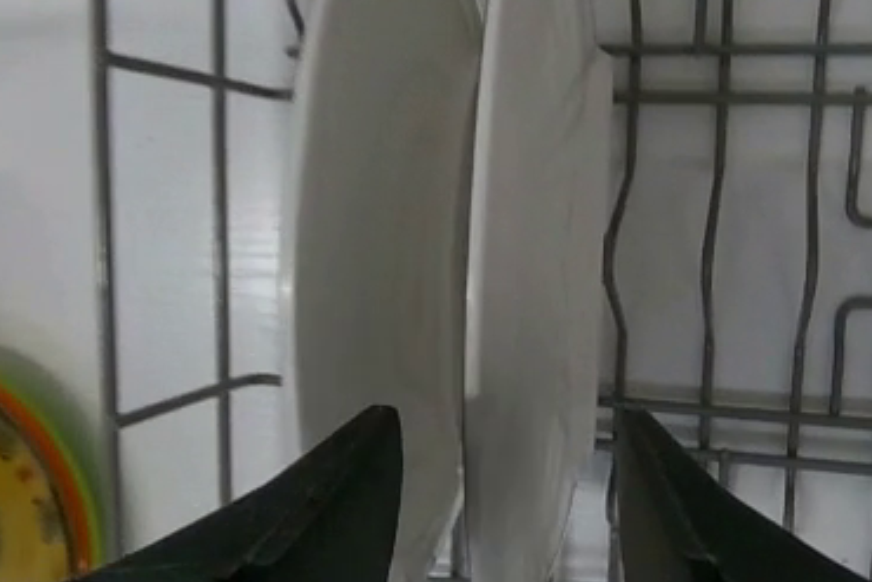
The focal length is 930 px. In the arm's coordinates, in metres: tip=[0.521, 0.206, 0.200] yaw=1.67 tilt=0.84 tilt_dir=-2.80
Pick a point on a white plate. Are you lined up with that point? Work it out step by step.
White plate: pixel (382, 118)
Spot straight below the gripper: (524, 418)
Gap right in the picture ~ -0.026 m
Gap up in the picture ~ 0.052 m
Picture right, in the arm's axes = (cos(yaw), sin(yaw)) = (cos(1.67), sin(1.67)) = (-0.099, 0.995)
Picture up, in the arm's axes = (-sin(yaw), cos(yaw)) = (-0.995, -0.099)
Move = gap right * picture right + gap up * picture up = -0.026 * (-0.099, 0.995) + 0.052 * (-0.995, -0.099) = (-0.049, -0.031) m
Goal = tip + move = (0.521, 0.206) + (-0.049, -0.031) = (0.472, 0.175) m
Distance to move = sqrt((-0.049)**2 + (-0.031)**2) = 0.058 m
Lined up (within 0.02 m)? 0.058 >= 0.02, so no
